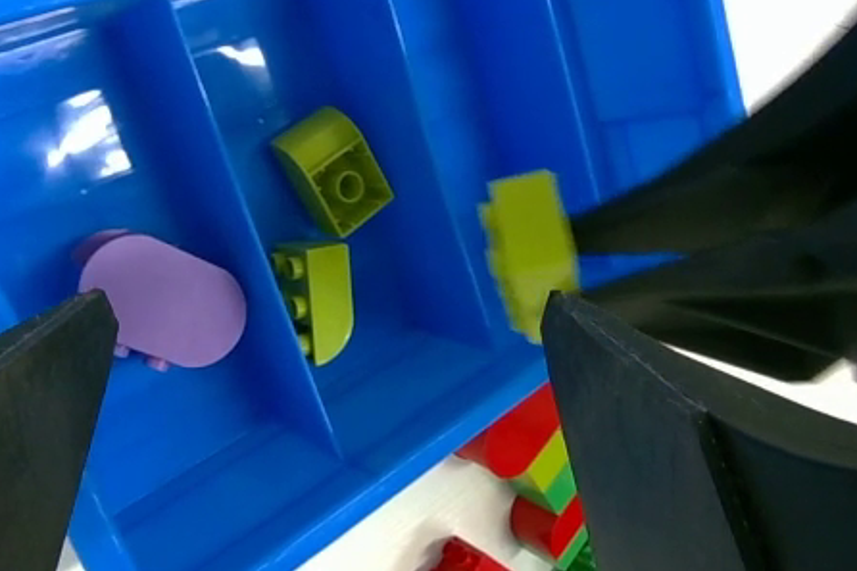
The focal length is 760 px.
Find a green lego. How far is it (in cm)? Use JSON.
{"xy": [323, 154], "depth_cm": 31.0}
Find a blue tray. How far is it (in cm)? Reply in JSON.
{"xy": [512, 16], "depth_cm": 34.3}
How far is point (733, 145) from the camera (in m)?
0.21
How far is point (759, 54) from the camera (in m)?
0.52
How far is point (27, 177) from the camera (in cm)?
26.8
